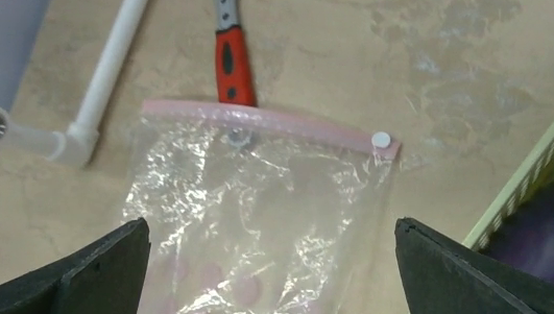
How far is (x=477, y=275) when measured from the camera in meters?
0.092

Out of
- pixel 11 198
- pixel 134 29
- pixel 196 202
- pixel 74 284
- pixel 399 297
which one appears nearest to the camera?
pixel 74 284

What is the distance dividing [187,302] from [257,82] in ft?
0.744

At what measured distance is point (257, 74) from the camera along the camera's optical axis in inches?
18.41

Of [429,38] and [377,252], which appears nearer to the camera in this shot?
[377,252]

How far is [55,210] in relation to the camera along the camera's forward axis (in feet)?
1.753

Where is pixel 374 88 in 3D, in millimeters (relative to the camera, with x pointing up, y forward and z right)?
(63, 413, 88)

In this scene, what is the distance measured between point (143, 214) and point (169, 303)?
9.8 cm

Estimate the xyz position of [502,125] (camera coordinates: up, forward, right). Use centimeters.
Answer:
(2.5, 36.1, 18.1)

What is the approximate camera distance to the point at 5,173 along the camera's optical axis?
58.8 centimetres

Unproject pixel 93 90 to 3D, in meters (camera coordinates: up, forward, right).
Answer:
(0.077, 0.519, -0.211)

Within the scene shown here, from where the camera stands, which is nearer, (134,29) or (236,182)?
(236,182)

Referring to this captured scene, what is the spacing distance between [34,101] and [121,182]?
20.4cm

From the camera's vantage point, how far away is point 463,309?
0.095m

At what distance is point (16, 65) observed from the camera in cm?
63.5

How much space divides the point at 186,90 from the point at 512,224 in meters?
0.348

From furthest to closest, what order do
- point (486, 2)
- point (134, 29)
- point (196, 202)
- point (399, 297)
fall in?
point (134, 29), point (196, 202), point (486, 2), point (399, 297)

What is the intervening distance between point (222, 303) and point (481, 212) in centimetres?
23.9

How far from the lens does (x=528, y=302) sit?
0.077 meters

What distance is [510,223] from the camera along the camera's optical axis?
293 millimetres

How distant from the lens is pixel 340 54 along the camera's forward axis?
435 mm

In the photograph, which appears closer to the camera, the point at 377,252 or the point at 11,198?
the point at 377,252
